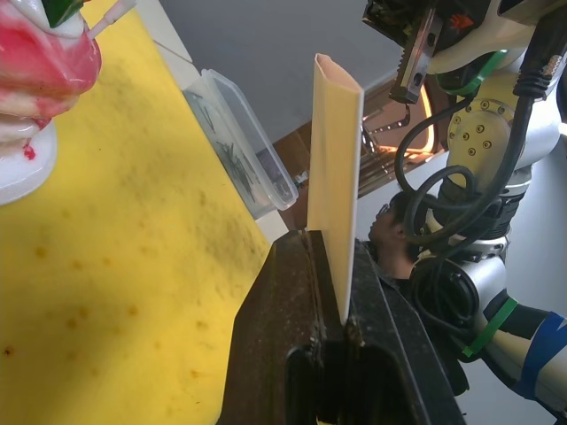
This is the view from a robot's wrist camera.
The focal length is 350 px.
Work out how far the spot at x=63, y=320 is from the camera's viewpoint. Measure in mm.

It's about 145 millimetres away.

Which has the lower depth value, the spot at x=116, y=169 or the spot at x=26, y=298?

The spot at x=26, y=298 is in front.

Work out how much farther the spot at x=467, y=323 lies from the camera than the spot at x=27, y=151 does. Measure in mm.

Something like 170 millimetres.

